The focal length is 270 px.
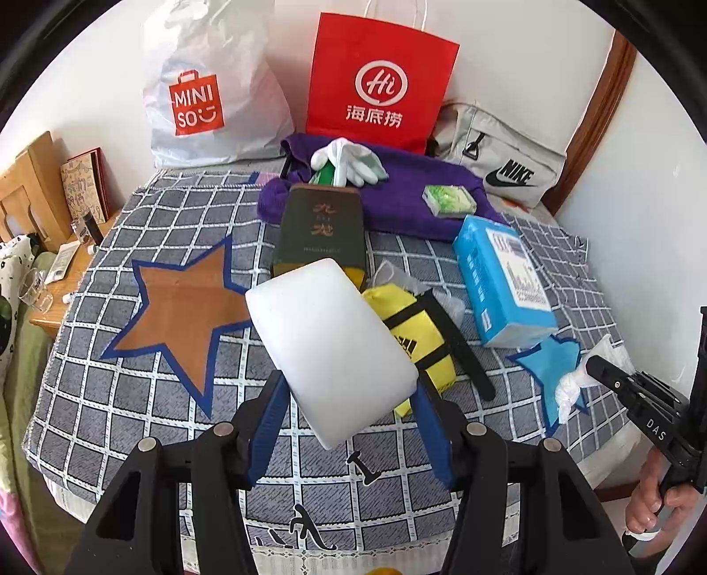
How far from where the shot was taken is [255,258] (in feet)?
0.902

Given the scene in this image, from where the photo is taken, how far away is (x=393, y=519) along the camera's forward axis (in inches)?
6.41

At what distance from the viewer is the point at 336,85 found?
32.9cm

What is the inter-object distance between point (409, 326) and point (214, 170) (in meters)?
0.383

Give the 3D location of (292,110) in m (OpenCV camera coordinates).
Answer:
(-0.105, -0.367, 0.401)

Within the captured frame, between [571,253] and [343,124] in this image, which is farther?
[571,253]

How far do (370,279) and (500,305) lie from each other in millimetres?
140

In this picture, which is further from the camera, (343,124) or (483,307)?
(343,124)

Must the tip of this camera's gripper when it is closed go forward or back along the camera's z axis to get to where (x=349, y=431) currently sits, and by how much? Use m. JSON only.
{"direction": "back", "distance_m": 0.031}

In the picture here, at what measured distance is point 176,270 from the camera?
249mm

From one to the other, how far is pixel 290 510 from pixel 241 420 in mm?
137

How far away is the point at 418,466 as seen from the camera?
0.635 feet

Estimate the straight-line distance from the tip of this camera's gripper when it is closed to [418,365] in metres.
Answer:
0.109

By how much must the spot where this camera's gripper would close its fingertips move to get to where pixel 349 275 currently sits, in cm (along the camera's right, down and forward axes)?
(0.1, -6.1, 9.0)

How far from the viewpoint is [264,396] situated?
9.2 centimetres

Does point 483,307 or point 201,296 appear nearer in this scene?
point 201,296

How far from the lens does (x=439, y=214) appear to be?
373 mm

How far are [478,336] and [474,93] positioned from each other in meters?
0.542

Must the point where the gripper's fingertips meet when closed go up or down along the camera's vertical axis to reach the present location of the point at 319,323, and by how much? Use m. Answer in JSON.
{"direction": "up", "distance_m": 0.028}

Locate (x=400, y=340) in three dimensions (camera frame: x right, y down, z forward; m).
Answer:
(0.044, 0.029, 0.234)

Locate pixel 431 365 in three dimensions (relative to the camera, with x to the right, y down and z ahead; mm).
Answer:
(70, 49, 220)

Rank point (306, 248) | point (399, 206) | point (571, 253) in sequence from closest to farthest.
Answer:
1. point (306, 248)
2. point (399, 206)
3. point (571, 253)

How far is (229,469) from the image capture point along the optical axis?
0.062 meters

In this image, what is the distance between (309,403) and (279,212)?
25.5cm

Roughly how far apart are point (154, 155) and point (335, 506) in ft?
1.867

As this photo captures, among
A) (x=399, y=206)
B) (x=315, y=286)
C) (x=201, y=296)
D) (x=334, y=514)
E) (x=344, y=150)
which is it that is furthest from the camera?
(x=399, y=206)

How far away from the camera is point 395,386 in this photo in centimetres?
10.4
